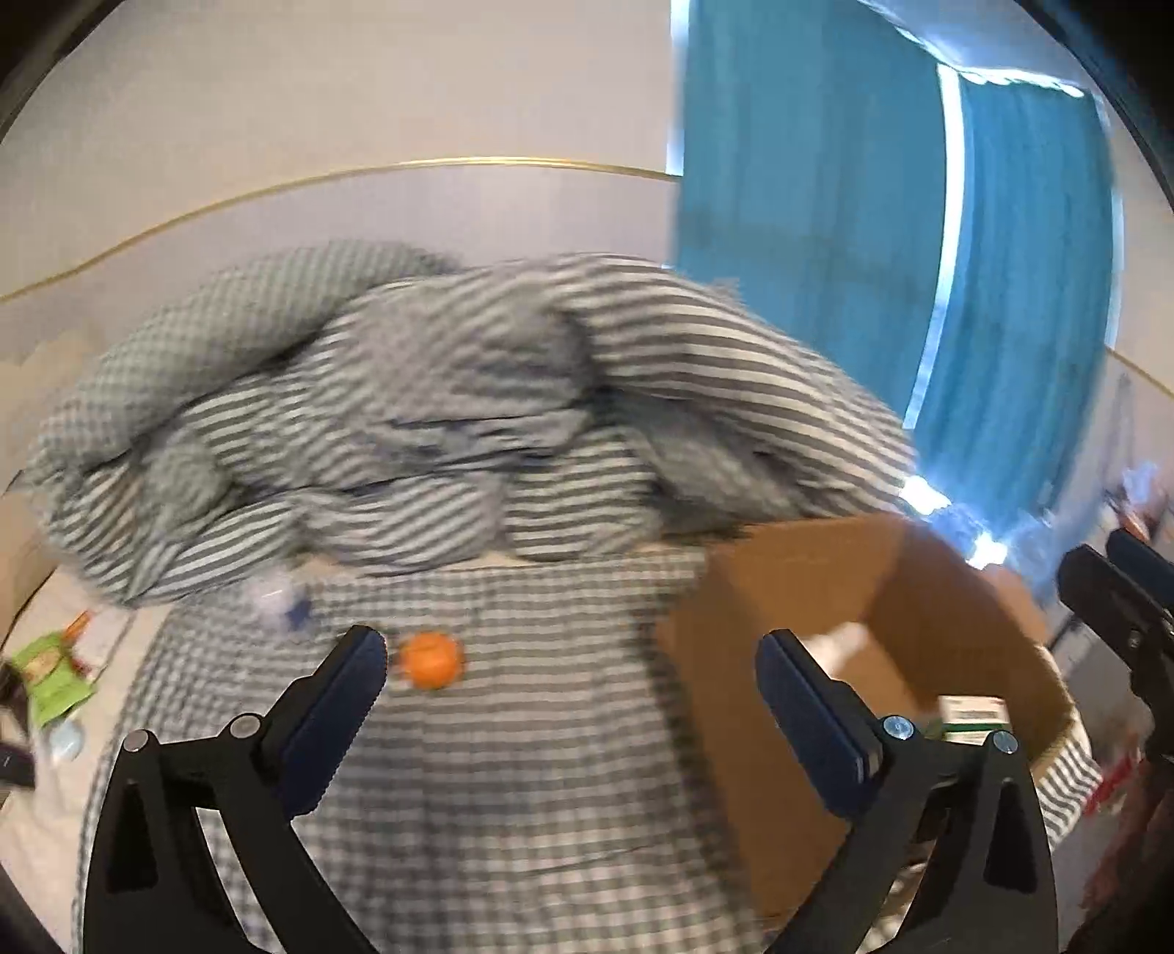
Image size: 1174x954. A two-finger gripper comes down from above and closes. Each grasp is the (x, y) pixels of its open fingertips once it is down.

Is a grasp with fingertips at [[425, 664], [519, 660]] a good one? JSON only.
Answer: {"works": false, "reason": "finger_hits_object"}

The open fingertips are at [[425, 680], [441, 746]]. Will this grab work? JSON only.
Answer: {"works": false, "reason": "finger_hits_object"}

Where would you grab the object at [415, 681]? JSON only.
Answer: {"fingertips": [[388, 666], [481, 668]]}

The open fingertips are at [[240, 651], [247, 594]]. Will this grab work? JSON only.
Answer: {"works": false, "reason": "slips"}

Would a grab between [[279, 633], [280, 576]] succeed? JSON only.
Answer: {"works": true}

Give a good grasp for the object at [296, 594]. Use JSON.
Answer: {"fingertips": [[248, 615], [311, 589]]}

